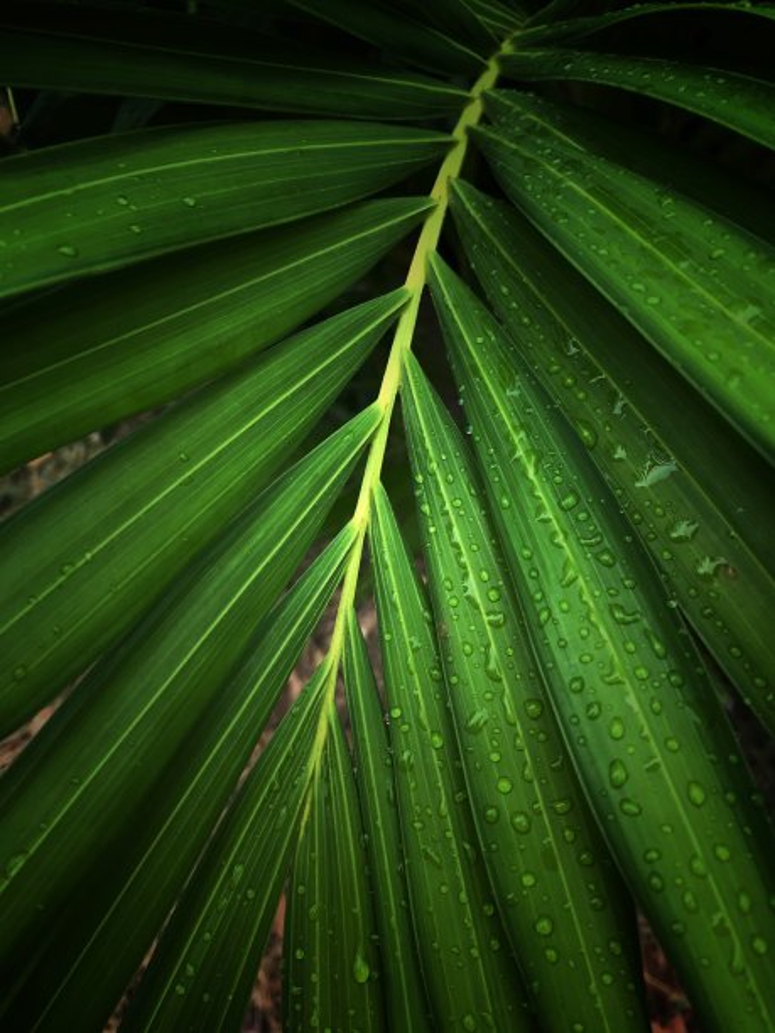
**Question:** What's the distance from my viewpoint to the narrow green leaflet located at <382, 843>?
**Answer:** 268 millimeters

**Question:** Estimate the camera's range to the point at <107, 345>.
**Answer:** 261 millimeters

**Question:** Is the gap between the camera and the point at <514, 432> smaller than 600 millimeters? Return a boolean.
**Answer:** True

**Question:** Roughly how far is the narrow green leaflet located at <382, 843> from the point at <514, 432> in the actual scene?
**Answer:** 142 millimeters

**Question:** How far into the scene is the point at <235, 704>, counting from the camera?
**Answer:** 280 millimeters

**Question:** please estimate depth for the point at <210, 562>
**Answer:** 277 millimeters

